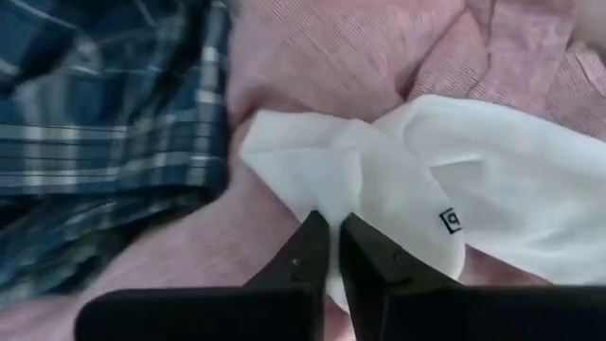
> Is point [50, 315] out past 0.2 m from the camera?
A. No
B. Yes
A.
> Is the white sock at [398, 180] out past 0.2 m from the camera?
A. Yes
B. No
B.
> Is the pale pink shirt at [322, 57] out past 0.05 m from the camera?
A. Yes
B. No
A.
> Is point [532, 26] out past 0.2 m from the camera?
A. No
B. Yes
A.
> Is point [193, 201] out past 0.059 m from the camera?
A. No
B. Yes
B.
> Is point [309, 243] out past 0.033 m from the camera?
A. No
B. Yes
B.
